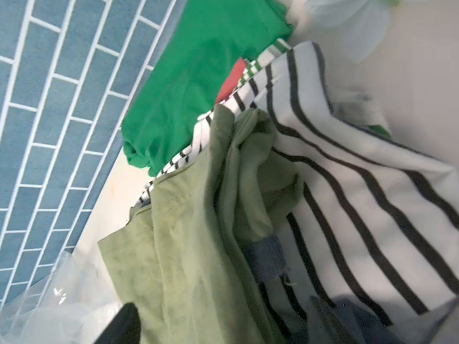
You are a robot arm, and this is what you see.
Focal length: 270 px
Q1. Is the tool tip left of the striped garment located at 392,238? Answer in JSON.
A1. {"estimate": true}

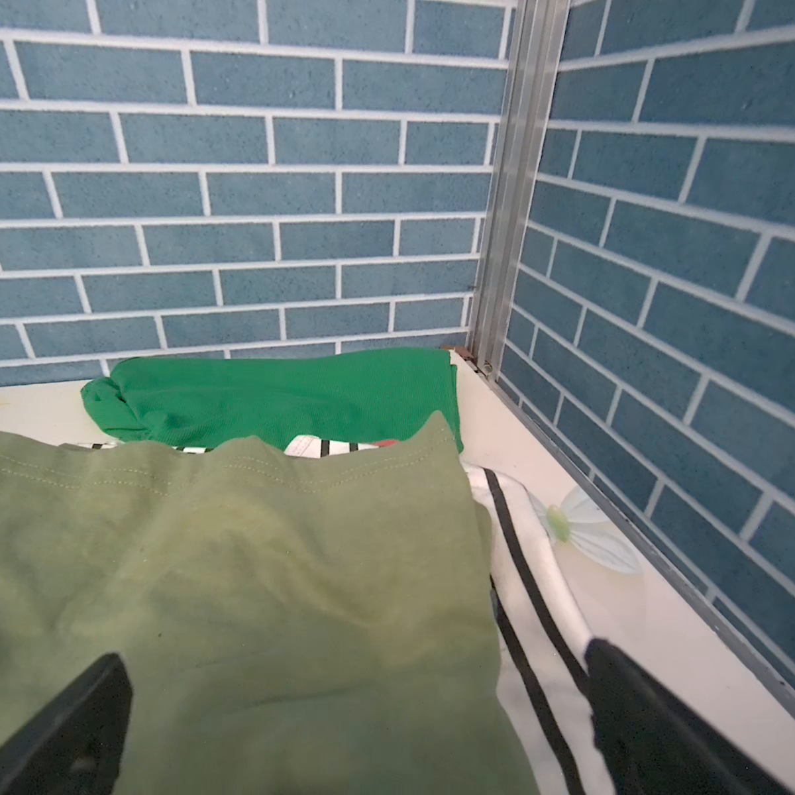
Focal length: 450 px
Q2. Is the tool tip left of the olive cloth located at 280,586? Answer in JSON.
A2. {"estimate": false}

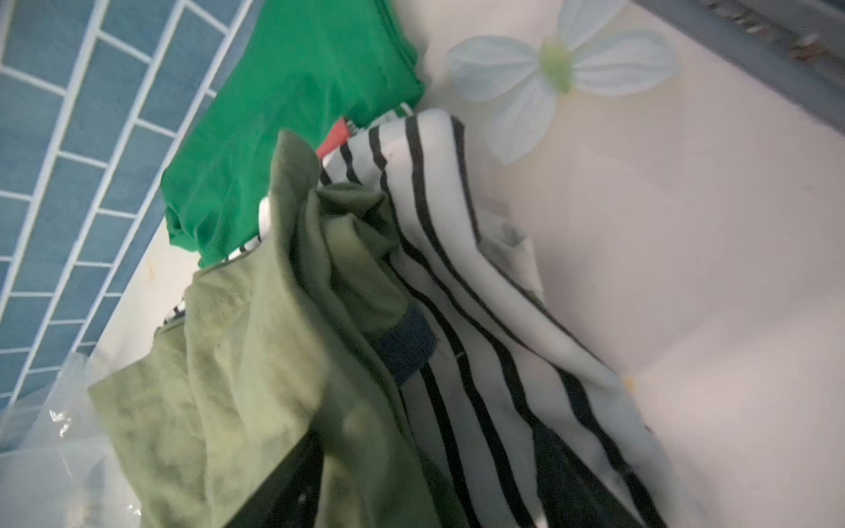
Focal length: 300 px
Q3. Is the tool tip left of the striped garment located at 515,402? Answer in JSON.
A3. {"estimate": true}

